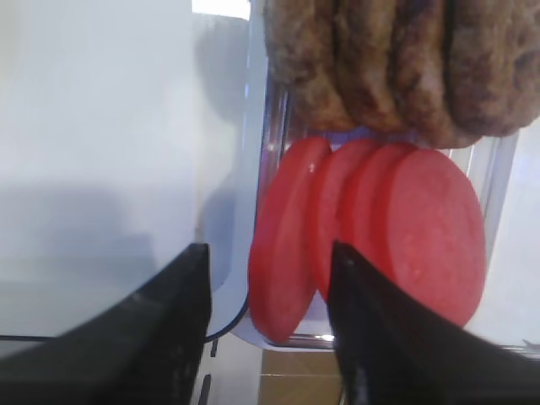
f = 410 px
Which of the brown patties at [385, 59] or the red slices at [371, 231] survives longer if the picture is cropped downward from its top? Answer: the red slices
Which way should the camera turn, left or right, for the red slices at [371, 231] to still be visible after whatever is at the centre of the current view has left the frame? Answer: right
